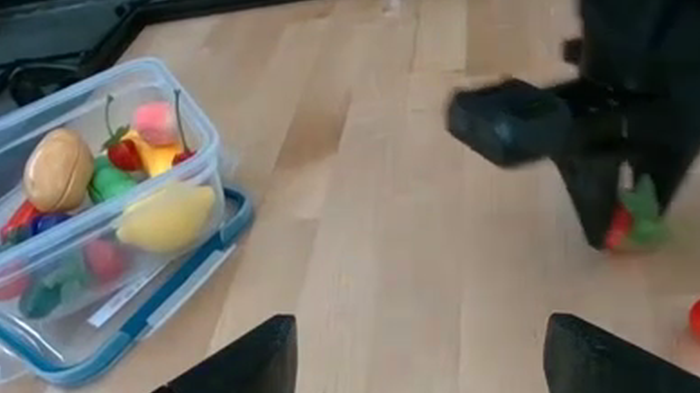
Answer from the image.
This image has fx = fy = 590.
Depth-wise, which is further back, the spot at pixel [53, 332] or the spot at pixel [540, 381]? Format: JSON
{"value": "spot at pixel [53, 332]"}
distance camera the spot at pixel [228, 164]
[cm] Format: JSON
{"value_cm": 45.4}
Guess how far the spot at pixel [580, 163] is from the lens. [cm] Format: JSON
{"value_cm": 26.9}
